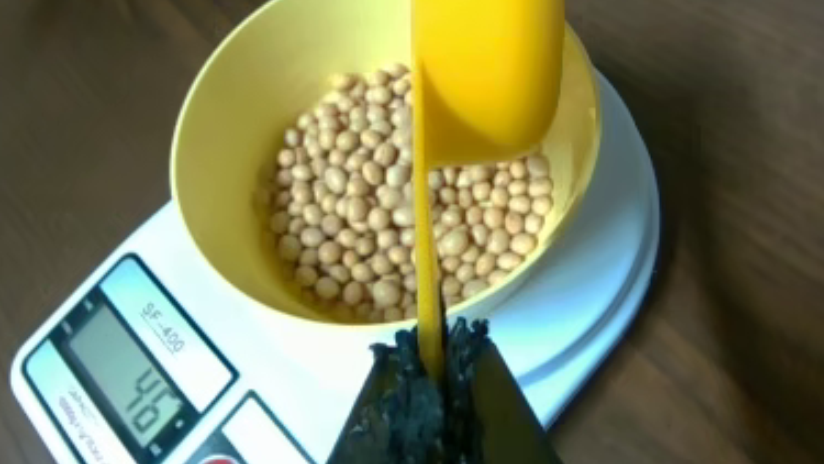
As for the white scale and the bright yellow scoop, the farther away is the white scale.
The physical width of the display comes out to 2 centimeters.
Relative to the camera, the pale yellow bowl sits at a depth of 24 centimeters.
